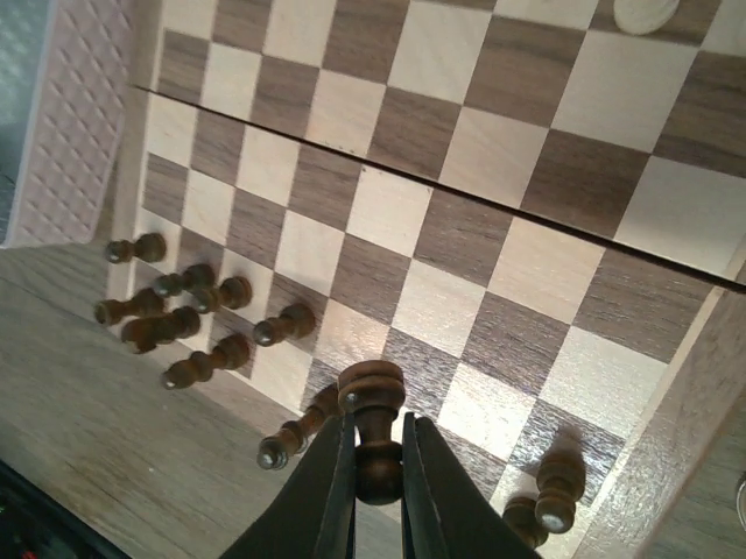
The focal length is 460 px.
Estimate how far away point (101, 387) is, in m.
0.331
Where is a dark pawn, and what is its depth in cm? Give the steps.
Location: (148, 247)
Opposite edges: (105, 250), (165, 246)
Apparent span = √((165 - 105)² + (250 - 246)²) = 60 px
Physical span ≈ 2.8 cm
Distance = focal length × physical span / apparent span = 460 × 2.8 / 60 = 21.5 cm
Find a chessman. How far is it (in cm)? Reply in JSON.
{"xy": [154, 326], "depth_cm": 21.4}
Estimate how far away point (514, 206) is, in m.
0.155
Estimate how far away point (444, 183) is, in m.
0.165
